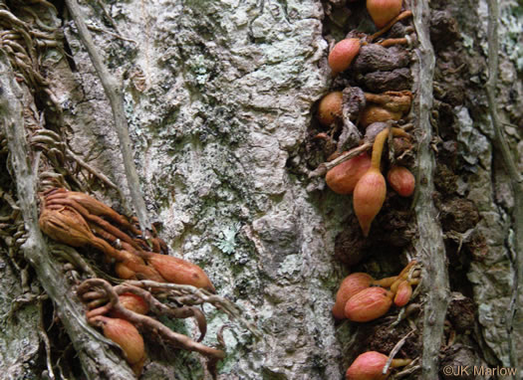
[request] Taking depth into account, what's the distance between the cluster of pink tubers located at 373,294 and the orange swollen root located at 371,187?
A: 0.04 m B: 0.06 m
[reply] A: 0.04 m
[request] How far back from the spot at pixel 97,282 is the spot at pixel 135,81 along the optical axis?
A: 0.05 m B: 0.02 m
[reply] A: 0.05 m
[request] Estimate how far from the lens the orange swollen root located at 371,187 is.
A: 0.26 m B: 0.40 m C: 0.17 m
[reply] A: 0.26 m
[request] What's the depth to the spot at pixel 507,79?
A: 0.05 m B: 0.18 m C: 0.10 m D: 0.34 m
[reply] D: 0.34 m
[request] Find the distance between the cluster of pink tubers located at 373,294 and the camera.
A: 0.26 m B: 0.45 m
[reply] A: 0.26 m
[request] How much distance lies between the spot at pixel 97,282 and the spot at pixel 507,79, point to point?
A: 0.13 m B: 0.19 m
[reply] B: 0.19 m
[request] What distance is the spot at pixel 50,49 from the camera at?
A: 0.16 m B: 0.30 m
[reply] B: 0.30 m
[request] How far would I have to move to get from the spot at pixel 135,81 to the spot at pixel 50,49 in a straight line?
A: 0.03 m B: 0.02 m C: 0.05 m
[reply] A: 0.03 m
